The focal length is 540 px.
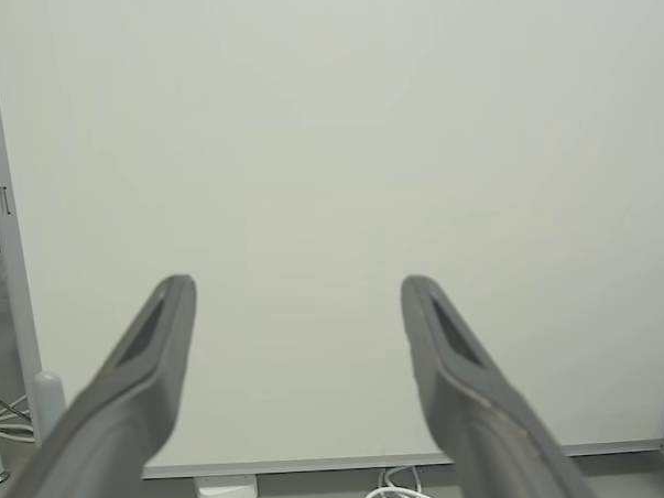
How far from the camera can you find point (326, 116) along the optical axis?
68.1 centimetres

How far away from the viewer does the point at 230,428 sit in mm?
800

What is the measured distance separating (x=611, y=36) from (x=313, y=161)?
0.405m

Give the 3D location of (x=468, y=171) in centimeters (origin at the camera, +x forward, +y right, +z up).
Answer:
(71.5, 18.1, 10.3)

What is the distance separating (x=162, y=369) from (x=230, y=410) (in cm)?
75.5

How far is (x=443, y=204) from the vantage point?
0.725 meters

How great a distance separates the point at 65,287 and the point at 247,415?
1.045 feet

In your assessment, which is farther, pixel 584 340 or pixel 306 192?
pixel 584 340

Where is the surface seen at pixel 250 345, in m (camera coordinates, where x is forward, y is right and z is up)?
(0.764, -0.115, -0.138)

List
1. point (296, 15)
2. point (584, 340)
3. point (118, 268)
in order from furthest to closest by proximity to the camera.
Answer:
point (584, 340)
point (118, 268)
point (296, 15)

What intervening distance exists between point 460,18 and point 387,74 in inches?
4.34

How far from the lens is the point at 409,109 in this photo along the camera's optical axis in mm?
686

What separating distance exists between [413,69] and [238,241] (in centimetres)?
31.5

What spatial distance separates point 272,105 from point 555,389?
1.942 feet

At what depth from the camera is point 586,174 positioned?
0.728 meters

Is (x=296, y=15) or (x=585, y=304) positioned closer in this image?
(x=296, y=15)

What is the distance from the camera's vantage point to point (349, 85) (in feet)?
2.205

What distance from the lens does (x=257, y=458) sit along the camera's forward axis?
0.820m

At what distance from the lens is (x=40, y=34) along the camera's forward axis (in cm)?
62.9

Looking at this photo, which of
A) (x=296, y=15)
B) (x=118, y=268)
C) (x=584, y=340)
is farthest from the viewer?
(x=584, y=340)

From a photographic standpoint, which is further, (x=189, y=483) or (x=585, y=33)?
(x=189, y=483)

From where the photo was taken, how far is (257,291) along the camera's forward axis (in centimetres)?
74.1

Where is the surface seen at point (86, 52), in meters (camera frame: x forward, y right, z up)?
(0.638, -0.296, 0.239)
